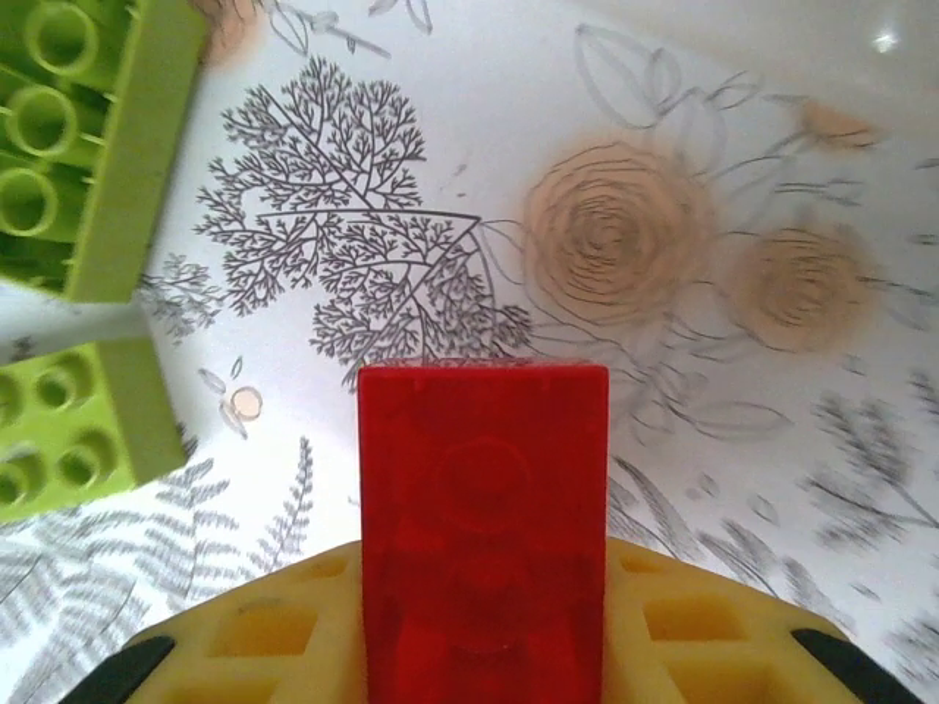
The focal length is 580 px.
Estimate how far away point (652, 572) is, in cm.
7.7
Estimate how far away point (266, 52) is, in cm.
12.6
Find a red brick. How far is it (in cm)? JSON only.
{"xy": [484, 470], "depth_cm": 6.6}
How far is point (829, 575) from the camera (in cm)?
12.7
